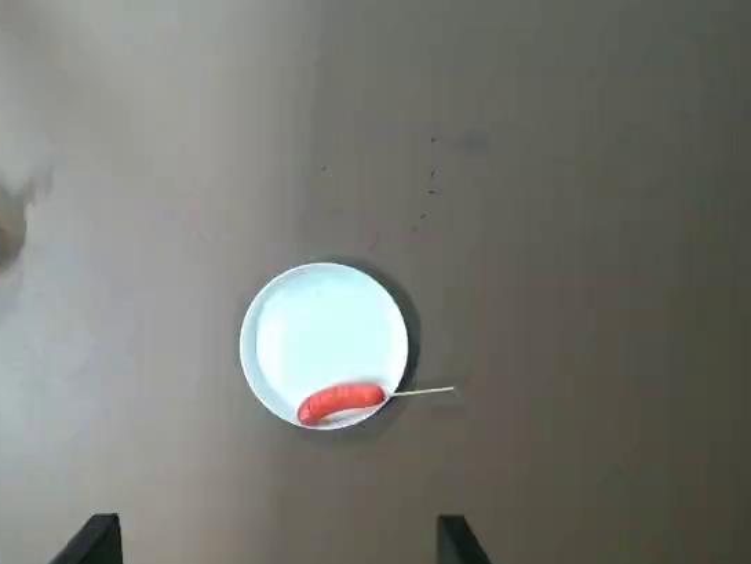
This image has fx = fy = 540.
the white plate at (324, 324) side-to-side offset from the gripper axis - right by 2.1 centimeters
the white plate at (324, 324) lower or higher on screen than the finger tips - higher
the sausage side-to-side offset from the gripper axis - right by 5.9 centimeters
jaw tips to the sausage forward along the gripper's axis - 41.9 centimeters
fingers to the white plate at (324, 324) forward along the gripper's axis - 44.6 centimeters
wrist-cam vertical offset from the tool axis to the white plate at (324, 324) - up by 1.3 centimeters
